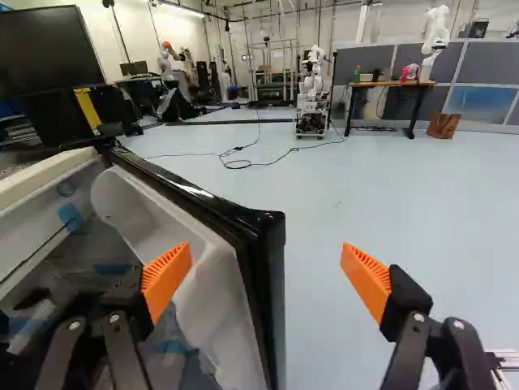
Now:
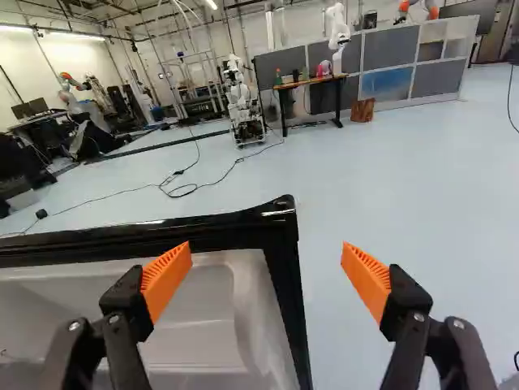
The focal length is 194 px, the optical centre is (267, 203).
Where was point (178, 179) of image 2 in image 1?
[235, 153]
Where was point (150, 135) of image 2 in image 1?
[221, 111]
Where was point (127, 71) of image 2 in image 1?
[216, 49]
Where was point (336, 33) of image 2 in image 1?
[433, 37]
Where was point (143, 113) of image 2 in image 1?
[220, 90]
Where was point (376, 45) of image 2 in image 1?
[479, 57]
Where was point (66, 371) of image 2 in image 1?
on the gripper
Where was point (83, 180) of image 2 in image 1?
[162, 138]
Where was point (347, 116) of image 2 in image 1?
[423, 128]
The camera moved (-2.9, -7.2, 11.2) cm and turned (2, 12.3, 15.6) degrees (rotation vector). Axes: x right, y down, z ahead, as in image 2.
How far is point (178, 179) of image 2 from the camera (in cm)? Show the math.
Same point in image 1: (235, 153)
Lens distortion: small
Without the rotation = (235, 153) rotated by (-2, -12.3, -15.6) degrees = (178, 174)
Parallax in y = 174 - 179 = -5 px, too small to triangulate
Estimated depth: about 240.8 cm
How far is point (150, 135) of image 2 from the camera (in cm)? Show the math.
Same point in image 1: (221, 111)
Lens distortion: small
Without the rotation = (221, 111) rotated by (-2, -12.3, -15.6) degrees = (151, 134)
Parallax in x = 151 - 150 = 1 px, too small to triangulate
Estimated depth: about 515.2 cm
